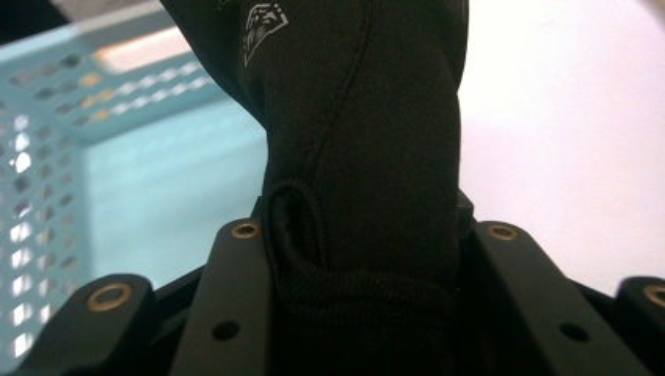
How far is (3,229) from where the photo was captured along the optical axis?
0.186 m

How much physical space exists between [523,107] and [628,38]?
0.362 ft

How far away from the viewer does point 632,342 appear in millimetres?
60

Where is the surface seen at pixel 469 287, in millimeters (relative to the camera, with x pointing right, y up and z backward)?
(31, -22, -76)

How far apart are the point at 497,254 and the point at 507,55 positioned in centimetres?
25.4

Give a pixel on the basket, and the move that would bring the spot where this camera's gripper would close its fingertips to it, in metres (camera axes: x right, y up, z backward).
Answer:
(85, 157), offset (-0.193, 0.019, -0.150)

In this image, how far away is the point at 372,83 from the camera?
0.076 metres

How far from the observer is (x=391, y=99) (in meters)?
0.075

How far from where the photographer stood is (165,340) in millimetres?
63

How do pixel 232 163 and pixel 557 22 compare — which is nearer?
pixel 232 163

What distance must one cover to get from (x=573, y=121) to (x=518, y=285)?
244 millimetres

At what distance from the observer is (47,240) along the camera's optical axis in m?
0.208

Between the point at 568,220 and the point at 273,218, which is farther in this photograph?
the point at 568,220

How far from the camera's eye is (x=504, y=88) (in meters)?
0.260

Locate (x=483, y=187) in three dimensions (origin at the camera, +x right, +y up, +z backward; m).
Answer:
(0.104, 0.001, -0.234)

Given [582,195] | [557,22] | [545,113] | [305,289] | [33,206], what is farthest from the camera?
[557,22]

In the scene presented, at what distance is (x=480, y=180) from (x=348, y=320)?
20.0cm

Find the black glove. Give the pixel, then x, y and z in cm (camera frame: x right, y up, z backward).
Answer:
[361,157], at (0.6, 0.7, -7.3)

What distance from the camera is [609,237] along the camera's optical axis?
0.219 metres
